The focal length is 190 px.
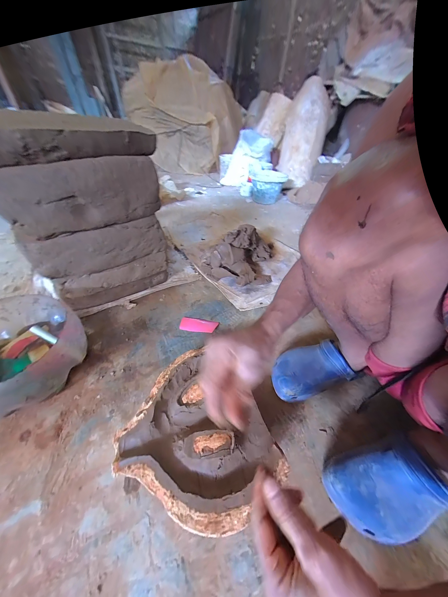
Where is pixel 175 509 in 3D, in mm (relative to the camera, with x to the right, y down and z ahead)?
(-69, 302, 272)

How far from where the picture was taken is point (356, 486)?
0.297 metres

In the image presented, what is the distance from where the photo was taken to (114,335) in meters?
0.524

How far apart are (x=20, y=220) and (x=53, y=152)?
0.454ft

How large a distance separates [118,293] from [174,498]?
1.676 ft

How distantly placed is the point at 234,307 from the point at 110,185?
43.7 centimetres

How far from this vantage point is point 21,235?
1.219 ft

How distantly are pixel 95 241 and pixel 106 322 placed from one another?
233 millimetres

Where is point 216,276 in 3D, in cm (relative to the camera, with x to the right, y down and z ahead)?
(-2.9, -8.0, 70.8)

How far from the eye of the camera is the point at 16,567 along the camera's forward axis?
0.852 feet

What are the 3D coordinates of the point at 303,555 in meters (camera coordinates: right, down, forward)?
(0.069, 0.223, 0.165)

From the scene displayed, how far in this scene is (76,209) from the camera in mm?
385

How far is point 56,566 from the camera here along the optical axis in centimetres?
26.2

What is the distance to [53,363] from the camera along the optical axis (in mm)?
365

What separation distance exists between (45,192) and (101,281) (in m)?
0.232

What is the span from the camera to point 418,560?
284mm

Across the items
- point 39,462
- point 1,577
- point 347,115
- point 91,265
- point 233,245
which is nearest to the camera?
point 1,577

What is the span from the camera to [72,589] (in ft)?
0.822

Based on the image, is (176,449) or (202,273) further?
(202,273)

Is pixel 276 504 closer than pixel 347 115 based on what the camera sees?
Yes

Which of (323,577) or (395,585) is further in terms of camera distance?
(395,585)

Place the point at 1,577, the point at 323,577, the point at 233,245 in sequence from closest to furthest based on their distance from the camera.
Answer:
the point at 323,577 → the point at 1,577 → the point at 233,245

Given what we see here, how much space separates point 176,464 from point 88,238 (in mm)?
485
